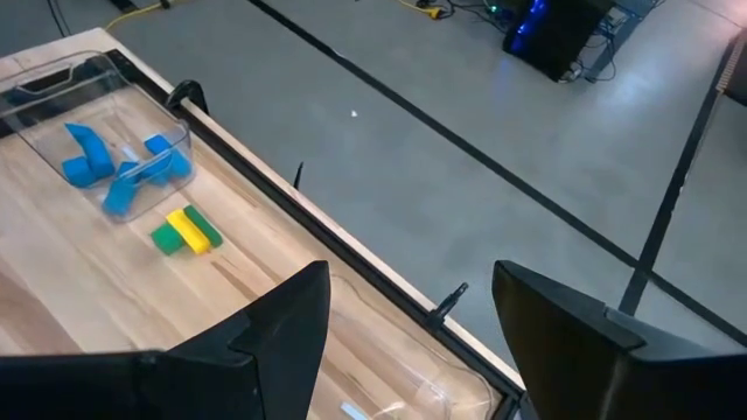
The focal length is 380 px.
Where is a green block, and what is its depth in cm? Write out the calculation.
Pixel: (199, 219)
Edge pixels: (188, 206), (219, 244)
Apparent size = √((219 − 188)² + (244 − 206)²) = 49 px
Real size ≈ 7.8 cm
Distance from the camera = focal length × real size / apparent size = 380 × 7.8 / 49 = 60.5 cm
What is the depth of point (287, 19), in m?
2.47
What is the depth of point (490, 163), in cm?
207.5
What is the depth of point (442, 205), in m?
1.84
